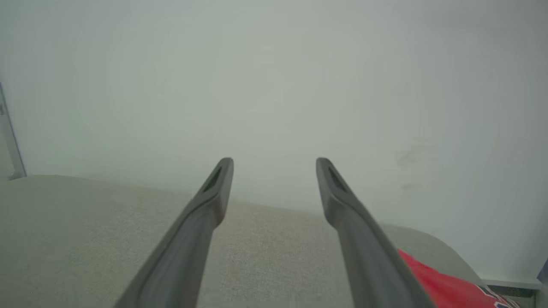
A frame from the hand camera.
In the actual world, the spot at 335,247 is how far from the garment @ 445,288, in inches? 6.2 inches
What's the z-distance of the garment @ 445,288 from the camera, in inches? 10.0 inches
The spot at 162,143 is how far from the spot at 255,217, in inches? 17.6 inches
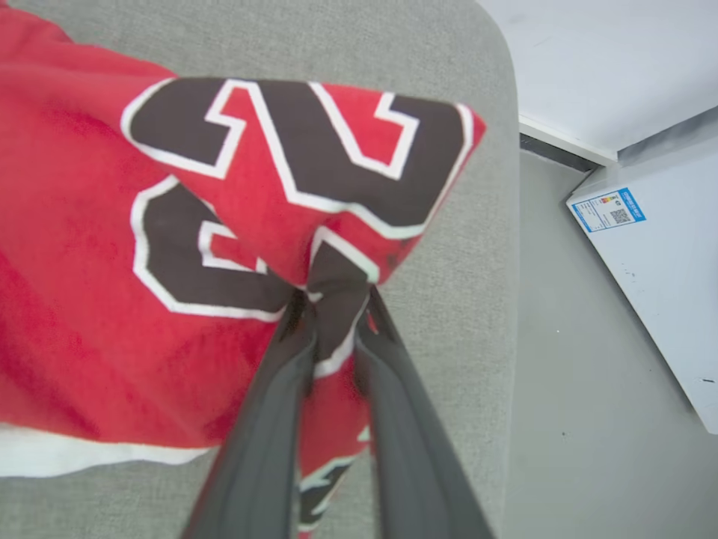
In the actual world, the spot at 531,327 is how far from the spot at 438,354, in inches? 24.6 inches
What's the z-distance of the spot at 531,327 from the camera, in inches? 29.4 inches
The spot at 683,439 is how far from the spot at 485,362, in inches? 40.6 inches
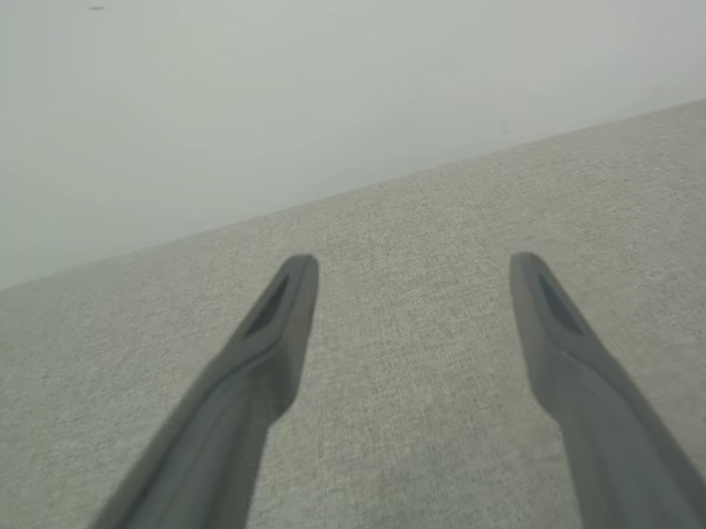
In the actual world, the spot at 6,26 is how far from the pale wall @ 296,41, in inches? 10.4 inches
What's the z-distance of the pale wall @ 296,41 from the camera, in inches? 19.3 inches
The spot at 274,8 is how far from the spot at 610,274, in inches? 16.4 inches
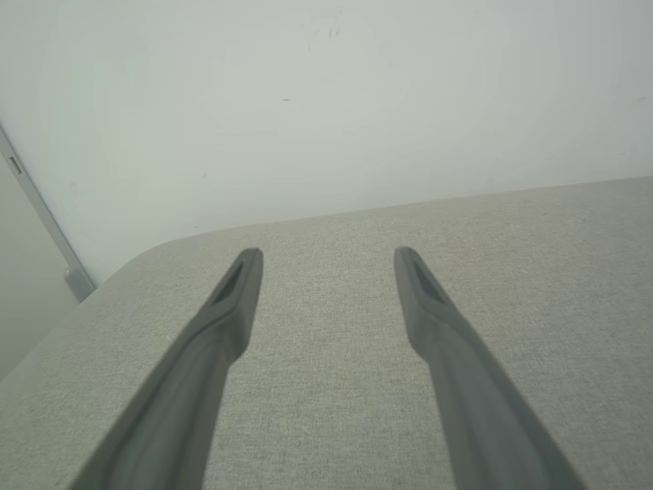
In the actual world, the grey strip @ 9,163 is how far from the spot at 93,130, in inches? 8.7 inches
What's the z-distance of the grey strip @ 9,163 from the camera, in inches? 28.5 inches
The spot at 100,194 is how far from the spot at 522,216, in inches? 33.8 inches
